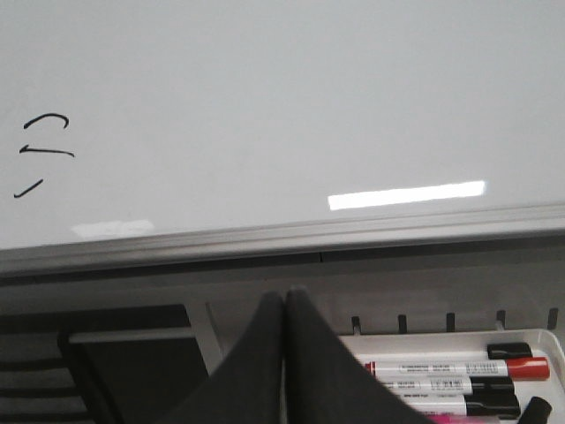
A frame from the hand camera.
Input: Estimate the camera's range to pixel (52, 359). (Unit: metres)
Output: The camera is 0.444 metres from pixel (52, 359).
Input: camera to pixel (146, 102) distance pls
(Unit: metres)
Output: Around 0.337 metres.
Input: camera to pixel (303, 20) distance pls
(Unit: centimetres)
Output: It's roughly 31.5 centimetres from the lens.
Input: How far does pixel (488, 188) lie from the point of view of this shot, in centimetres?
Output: I'd estimate 28.5 centimetres.
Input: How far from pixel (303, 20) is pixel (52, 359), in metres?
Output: They're about 0.405 metres apart.
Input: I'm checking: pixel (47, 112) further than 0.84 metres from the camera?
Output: nope
